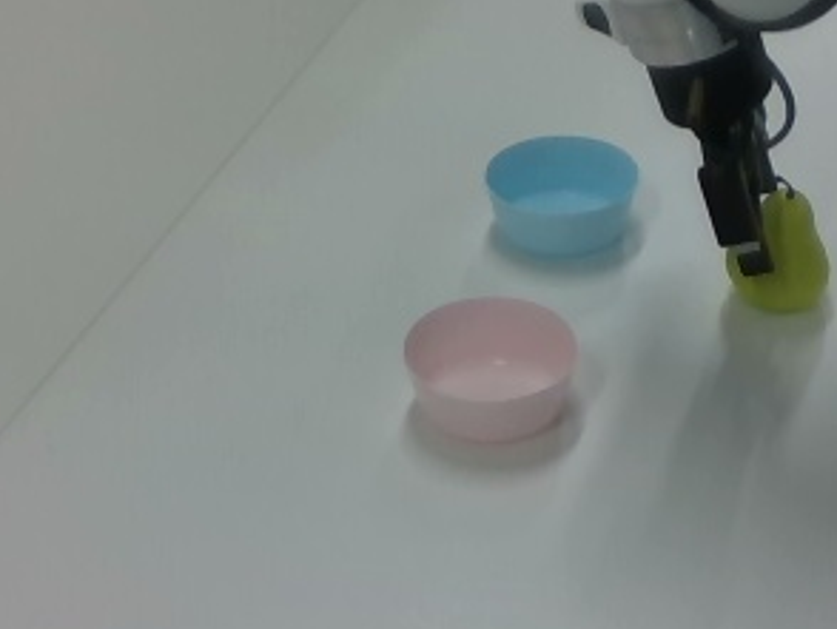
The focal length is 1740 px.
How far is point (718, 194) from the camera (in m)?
1.111
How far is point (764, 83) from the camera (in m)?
1.113
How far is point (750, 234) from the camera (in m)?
1.121
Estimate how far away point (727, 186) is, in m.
1.106
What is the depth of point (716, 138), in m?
1.121
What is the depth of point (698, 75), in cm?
110.9
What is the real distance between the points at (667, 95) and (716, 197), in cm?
7.3
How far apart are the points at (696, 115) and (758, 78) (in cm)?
4.5
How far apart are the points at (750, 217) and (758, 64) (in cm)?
9.8
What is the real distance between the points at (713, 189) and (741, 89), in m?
0.065
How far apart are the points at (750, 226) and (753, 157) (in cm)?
5.1
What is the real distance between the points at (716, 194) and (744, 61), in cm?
8.6
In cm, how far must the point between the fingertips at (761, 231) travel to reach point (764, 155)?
5.5
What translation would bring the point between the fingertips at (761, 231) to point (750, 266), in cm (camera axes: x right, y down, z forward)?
-1.9, 2.6, -4.9
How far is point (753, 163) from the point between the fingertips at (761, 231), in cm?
8.4
